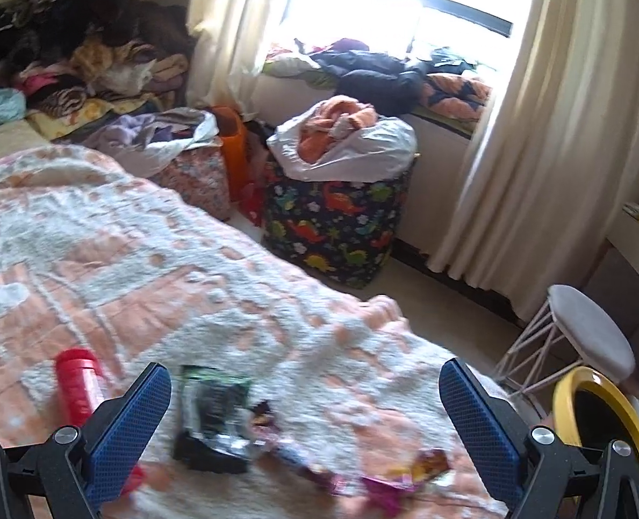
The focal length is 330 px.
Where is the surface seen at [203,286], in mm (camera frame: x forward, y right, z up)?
(271, -99, -22)

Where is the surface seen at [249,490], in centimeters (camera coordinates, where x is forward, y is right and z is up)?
(15.4, -3.9, -13.3)

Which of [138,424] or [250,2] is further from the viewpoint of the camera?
[250,2]

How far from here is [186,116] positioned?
123.7 centimetres

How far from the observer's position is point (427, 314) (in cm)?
124.0

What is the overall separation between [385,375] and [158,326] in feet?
0.62

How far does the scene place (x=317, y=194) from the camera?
106.5cm

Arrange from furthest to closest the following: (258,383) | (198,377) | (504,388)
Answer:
(504,388) → (258,383) → (198,377)

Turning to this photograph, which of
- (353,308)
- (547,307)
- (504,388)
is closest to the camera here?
(353,308)

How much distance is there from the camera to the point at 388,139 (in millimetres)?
996

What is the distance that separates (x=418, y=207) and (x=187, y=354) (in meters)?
1.28

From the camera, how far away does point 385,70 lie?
1.24 meters

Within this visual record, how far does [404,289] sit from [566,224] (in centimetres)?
72.7

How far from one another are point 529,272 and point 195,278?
4.373 ft

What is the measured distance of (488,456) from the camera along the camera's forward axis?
6.8cm

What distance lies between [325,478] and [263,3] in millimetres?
1689

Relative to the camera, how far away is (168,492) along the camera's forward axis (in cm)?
13.6

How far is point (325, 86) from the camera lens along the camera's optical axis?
4.551 ft

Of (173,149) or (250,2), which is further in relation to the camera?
(250,2)

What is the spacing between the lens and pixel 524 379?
1032mm

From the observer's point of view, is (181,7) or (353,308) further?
(181,7)

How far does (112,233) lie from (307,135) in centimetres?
85.6

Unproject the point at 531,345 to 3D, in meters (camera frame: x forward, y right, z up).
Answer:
(0.771, 0.602, -0.230)
